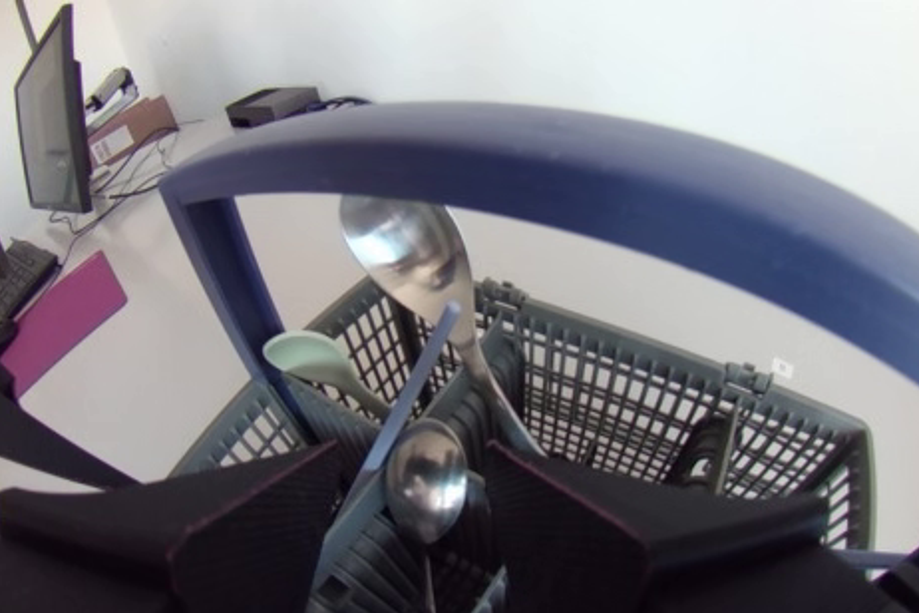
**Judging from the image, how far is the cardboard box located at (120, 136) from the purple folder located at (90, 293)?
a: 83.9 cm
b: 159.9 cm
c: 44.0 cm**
b

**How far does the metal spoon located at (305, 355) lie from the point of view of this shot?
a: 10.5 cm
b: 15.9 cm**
b

